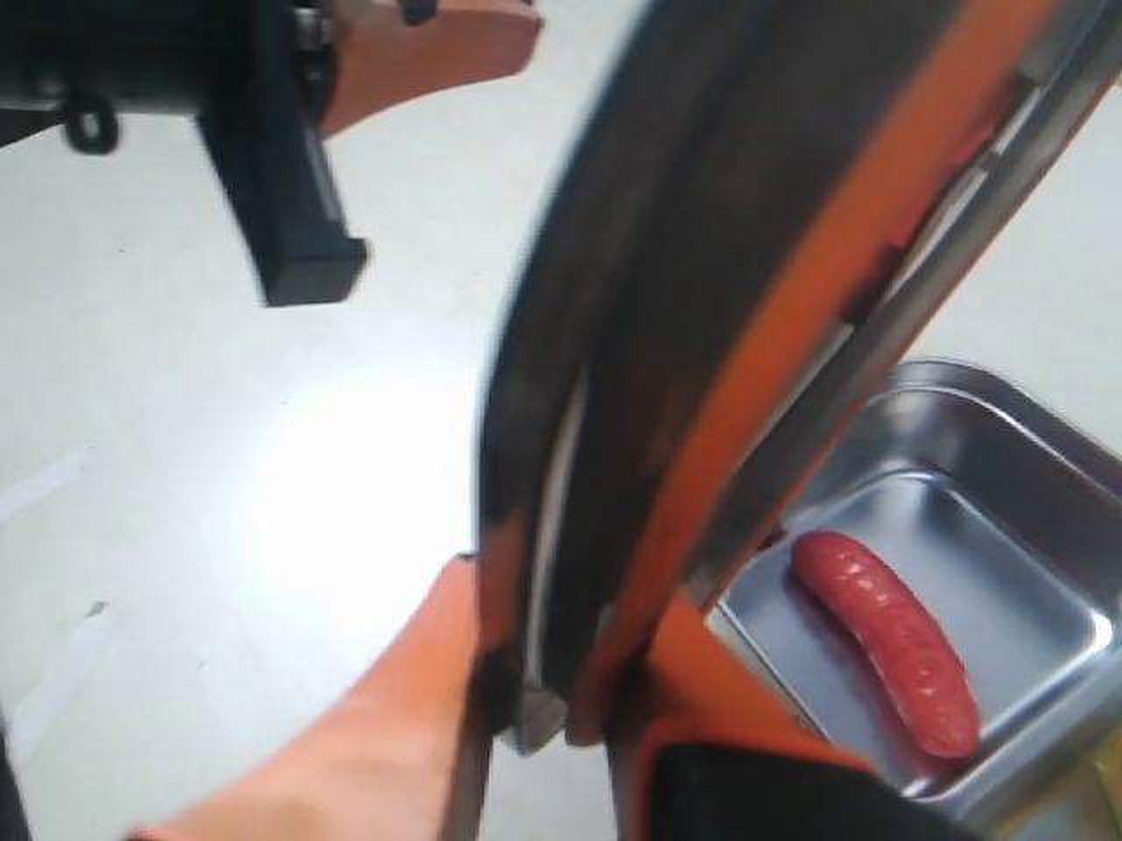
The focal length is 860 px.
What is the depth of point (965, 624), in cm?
34.2
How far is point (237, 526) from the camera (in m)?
0.419
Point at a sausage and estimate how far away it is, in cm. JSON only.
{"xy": [924, 678], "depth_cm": 30.9}
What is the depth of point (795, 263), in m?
0.063
